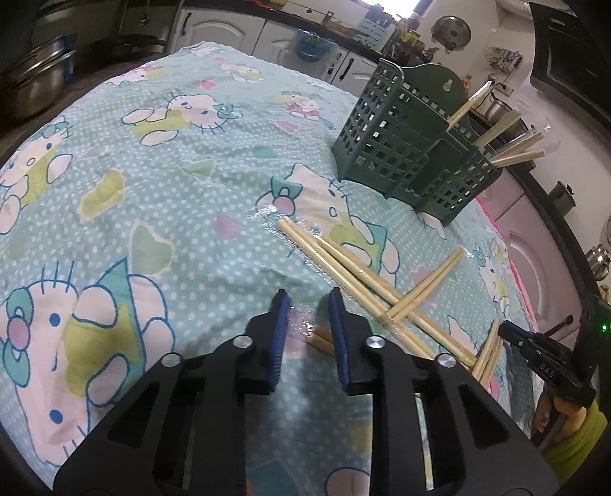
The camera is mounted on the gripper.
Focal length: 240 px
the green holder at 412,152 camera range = 19.4 centimetres
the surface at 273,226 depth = 14.4 centimetres
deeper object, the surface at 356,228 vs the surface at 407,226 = The surface at 407,226
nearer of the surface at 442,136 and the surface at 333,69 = The surface at 442,136
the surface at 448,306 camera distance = 17.4 centimetres
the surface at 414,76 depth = 18.6 centimetres
